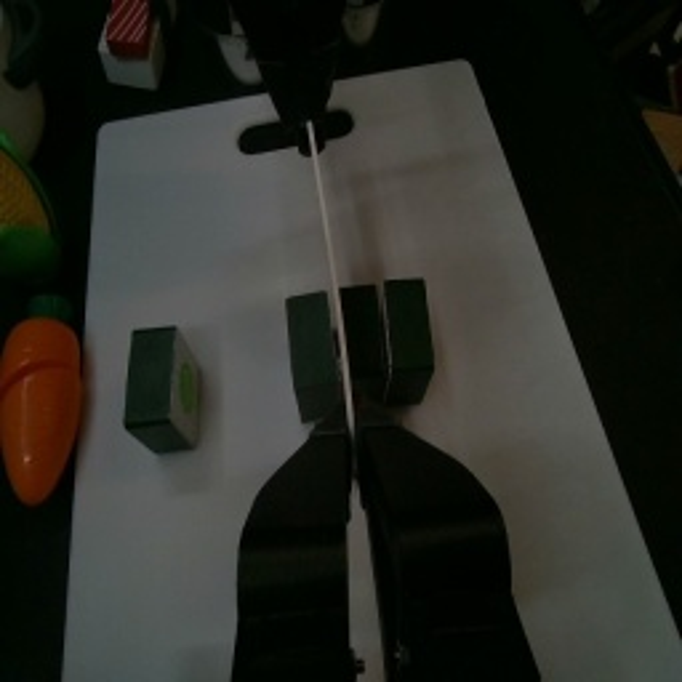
Is the orange carrot at (30, 416) less than 7.3 cm away from where the picture was taken?
Answer:
no
How far is pixel (17, 520) to the orange carrot at (30, 416) in centimetres?
Answer:
roughly 3.9 cm
Which object, pixel (225, 110) or pixel (89, 275), has more distance to the camera?
Answer:
pixel (225, 110)
